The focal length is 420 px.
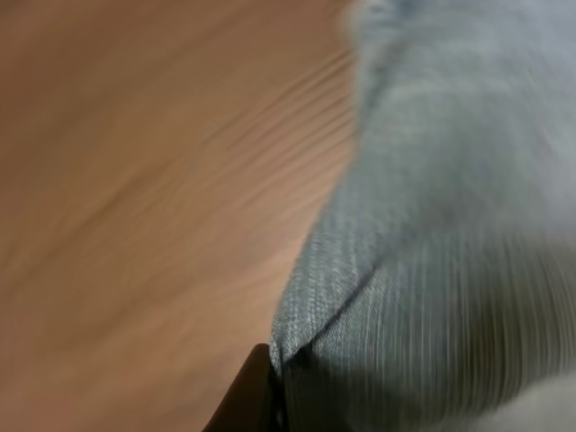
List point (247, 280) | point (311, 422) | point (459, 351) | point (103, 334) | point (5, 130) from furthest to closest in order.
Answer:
point (5, 130) → point (103, 334) → point (247, 280) → point (459, 351) → point (311, 422)

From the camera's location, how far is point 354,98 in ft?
1.068

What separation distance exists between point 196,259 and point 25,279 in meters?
0.185

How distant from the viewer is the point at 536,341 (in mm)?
271

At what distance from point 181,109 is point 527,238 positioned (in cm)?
28.9

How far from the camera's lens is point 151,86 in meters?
0.377

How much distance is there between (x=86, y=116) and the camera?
1.291 ft

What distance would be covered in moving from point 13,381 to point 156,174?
0.243m

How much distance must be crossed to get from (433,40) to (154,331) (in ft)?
1.052

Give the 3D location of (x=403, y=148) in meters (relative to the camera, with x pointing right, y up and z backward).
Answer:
(0.085, 0.050, -0.309)

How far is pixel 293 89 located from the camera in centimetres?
34.0

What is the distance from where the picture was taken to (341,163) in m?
0.323

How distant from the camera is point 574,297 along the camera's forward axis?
0.881 ft

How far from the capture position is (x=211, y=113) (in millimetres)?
358

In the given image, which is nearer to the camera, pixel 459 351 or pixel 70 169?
pixel 459 351

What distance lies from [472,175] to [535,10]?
12.2cm

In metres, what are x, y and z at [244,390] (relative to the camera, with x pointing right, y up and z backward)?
(-0.007, -0.029, -0.070)

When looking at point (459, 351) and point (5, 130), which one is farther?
point (5, 130)

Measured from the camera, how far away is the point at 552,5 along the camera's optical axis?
287mm

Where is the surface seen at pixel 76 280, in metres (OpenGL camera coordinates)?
(-0.195, -0.060, -0.378)

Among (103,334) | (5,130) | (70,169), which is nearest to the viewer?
(103,334)

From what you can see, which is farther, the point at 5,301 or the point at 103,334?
the point at 5,301

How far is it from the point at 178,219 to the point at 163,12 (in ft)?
0.638
